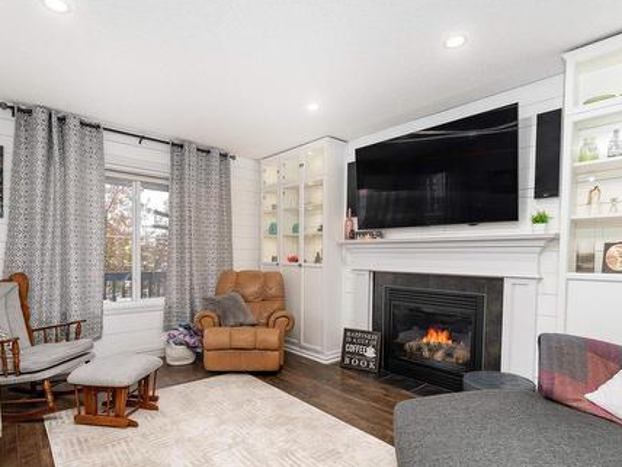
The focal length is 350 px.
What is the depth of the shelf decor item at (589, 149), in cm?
239.7
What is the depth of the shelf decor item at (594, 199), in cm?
245.5
